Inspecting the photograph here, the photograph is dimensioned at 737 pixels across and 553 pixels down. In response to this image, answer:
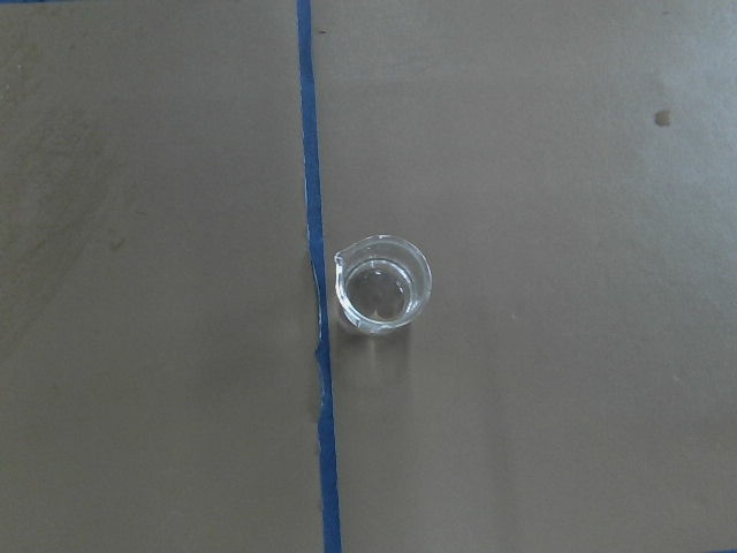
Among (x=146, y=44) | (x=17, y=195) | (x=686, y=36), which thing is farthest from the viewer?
(x=686, y=36)

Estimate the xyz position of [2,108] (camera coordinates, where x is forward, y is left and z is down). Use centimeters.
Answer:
(34.7, 24.1, -10.9)

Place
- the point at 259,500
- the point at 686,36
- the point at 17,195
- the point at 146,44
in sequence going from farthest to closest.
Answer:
1. the point at 686,36
2. the point at 146,44
3. the point at 17,195
4. the point at 259,500

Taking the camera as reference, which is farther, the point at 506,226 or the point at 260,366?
the point at 506,226

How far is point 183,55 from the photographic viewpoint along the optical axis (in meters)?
0.36

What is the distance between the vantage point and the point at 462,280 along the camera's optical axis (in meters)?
0.34

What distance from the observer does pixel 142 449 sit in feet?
1.02

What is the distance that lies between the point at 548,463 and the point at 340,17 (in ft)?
1.07

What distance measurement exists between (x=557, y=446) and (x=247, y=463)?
0.19 metres

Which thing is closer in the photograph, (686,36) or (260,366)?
(260,366)

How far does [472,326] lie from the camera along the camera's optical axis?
1.102 feet

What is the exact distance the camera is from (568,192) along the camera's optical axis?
0.36m

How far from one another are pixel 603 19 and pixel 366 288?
0.26 meters

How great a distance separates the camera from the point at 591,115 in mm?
368

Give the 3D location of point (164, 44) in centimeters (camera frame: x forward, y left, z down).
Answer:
(36.2, 14.0, -15.7)

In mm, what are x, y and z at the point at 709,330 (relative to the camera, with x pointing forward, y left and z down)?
(343, -220, 36)

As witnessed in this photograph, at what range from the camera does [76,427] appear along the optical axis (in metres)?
0.31

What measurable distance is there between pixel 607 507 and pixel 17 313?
14.78 inches

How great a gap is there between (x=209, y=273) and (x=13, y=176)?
14.2cm

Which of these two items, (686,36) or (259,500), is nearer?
(259,500)

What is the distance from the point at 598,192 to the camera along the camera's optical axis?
35.7cm

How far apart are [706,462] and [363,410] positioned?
0.21 metres

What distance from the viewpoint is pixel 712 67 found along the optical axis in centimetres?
38.0
